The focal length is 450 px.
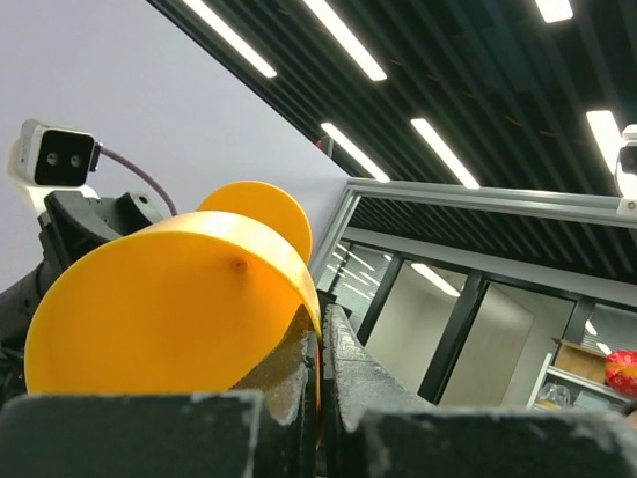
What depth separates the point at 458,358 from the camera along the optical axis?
13.533 ft

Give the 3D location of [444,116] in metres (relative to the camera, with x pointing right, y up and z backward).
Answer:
(0.726, 0.707, -2.630)

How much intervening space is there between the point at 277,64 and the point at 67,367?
309.3 centimetres

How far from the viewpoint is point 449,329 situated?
4184 millimetres

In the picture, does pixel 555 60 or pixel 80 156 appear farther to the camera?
pixel 555 60

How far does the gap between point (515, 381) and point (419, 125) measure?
2.428 m

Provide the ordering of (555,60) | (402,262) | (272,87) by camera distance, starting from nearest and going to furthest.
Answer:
1. (555,60)
2. (272,87)
3. (402,262)

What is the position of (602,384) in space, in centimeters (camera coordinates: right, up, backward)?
(202.6, -103.9, -314.7)

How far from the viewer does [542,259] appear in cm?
378.2

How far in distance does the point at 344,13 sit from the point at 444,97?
69.0 cm

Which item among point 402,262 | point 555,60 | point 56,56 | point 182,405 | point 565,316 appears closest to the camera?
point 182,405

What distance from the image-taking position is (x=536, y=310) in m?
3.963

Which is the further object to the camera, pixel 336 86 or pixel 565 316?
pixel 565 316

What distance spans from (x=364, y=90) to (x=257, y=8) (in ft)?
2.498

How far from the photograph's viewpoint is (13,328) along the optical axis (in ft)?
1.084

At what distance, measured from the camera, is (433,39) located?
219.9 cm

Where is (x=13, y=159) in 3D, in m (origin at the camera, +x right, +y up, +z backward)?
(-0.211, 0.055, -0.313)

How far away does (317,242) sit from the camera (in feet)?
3.277

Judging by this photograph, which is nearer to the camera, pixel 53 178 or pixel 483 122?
pixel 53 178

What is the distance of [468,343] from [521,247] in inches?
40.43

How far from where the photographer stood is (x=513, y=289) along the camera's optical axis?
4.127 m

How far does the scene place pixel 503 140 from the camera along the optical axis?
100.97 inches

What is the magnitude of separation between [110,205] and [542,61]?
2.112m
